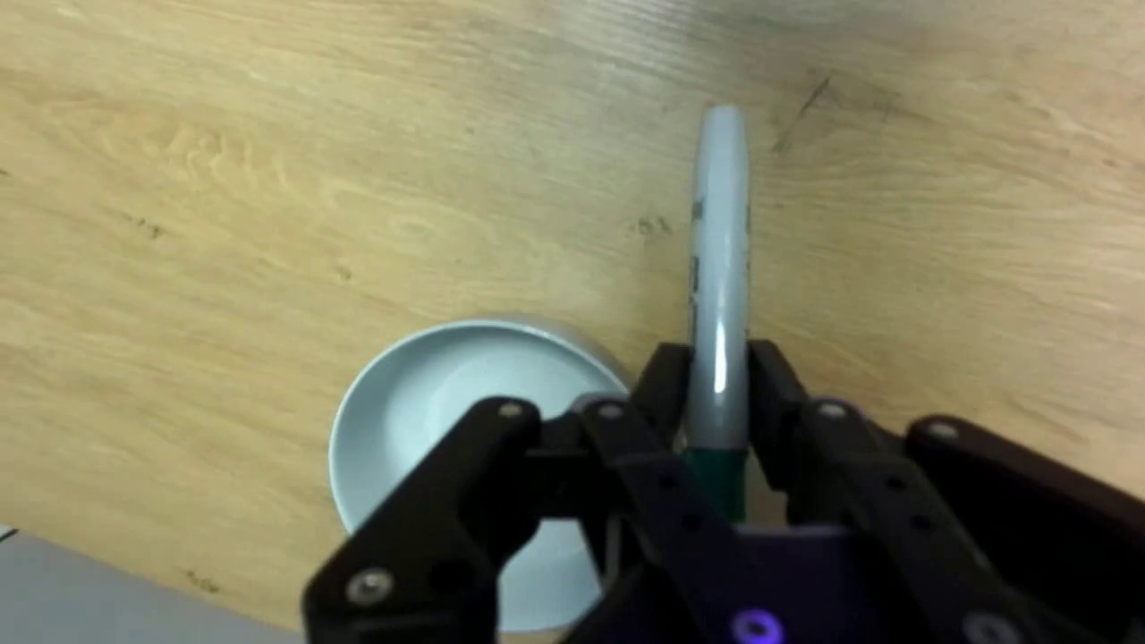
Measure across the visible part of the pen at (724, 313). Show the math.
Physical size ≈ 1.3 cm
Opposite edges: (692, 313), (746, 314)
Size in pixels = sqrt((746 - 692)^2 + (314 - 313)^2) = 54 px
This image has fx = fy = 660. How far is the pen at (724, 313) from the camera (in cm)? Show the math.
Distance = focal length * physical size / size in pixels = 660 * 1.3 / 54 = 15.9 cm
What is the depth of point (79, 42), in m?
0.385
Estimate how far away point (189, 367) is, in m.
0.430
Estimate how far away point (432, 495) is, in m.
0.100
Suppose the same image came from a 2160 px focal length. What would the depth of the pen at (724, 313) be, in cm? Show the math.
Distance = focal length * physical size / size in pixels = 2160 * 1.3 / 54 = 52.0 cm
